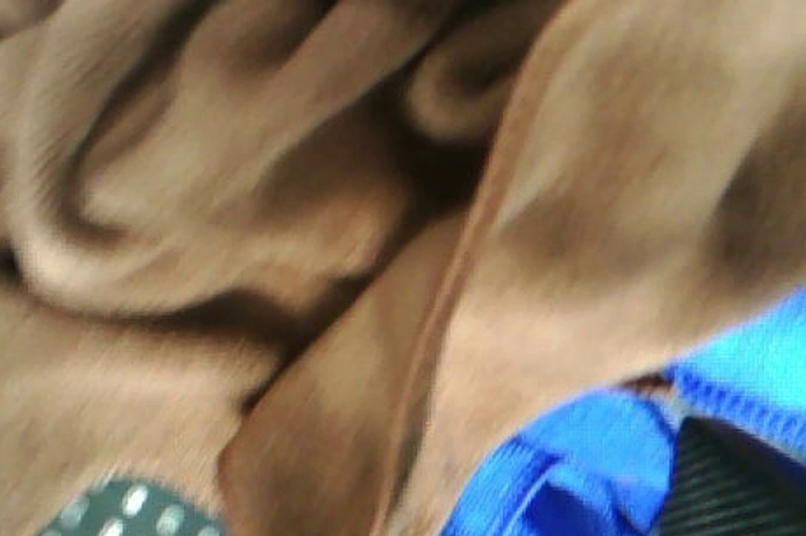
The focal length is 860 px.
Picture-wise, does getting the brown towel at (291, 172) to the blue cloth at (750, 384) require moving it down or up? down
Quick question: does the blue cloth at (750, 384) need to move left to line up with the motionless gripper? Yes.
When the blue cloth at (750, 384) is moved to the brown towel at (291, 172), does it go right or left in the photo? left
